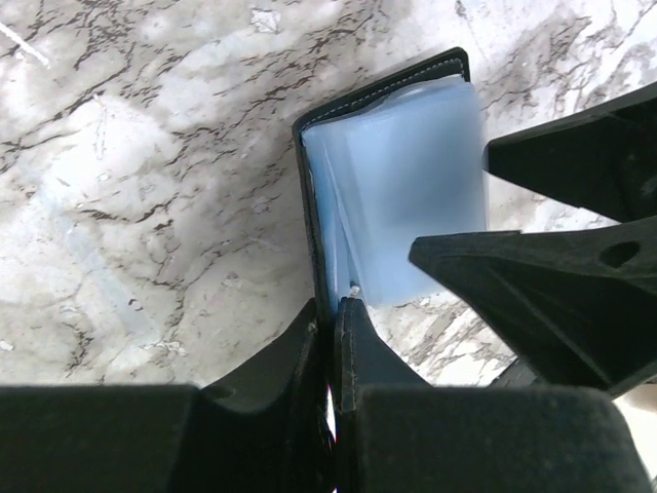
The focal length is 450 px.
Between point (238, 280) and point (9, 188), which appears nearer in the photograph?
point (9, 188)

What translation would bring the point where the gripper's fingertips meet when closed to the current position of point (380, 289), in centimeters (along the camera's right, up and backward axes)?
(2.1, 0.2, -4.2)

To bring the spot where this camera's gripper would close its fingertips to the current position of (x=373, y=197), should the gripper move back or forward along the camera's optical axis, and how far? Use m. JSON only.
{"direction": "forward", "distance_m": 0.031}

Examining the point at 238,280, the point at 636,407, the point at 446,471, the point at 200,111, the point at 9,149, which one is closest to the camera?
the point at 446,471

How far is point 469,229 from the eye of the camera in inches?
7.71

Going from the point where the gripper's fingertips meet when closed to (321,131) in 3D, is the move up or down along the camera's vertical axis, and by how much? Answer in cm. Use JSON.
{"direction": "up", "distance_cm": 6.3}

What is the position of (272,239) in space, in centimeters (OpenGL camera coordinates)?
(-2.3, 0.3, -19.2)

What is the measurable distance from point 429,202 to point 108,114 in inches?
4.83

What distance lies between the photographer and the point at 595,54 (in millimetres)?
270

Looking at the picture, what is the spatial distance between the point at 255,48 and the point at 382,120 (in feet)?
0.17

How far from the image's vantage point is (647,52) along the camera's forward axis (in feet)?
0.98

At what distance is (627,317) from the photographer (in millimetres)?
117

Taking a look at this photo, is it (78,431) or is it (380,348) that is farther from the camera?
(380,348)

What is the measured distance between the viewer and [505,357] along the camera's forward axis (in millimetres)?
321

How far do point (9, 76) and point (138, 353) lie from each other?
10.2cm

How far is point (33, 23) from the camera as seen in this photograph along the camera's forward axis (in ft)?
0.43

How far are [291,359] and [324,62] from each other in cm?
13.1

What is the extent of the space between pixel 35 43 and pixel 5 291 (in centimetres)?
7.7

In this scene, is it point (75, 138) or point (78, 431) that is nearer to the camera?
point (78, 431)

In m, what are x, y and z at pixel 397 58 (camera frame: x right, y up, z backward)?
(0.031, 0.084, -0.197)

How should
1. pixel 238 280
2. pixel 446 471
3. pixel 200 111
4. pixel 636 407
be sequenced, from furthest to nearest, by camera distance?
pixel 636 407
pixel 238 280
pixel 200 111
pixel 446 471

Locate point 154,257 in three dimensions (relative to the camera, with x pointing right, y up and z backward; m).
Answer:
(-0.064, -0.004, -0.168)

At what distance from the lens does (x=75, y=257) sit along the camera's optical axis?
0.15 m

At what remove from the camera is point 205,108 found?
0.16m

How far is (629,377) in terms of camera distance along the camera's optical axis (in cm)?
11.6

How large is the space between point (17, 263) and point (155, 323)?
1.96 inches

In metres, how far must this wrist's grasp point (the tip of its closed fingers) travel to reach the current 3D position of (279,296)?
0.06
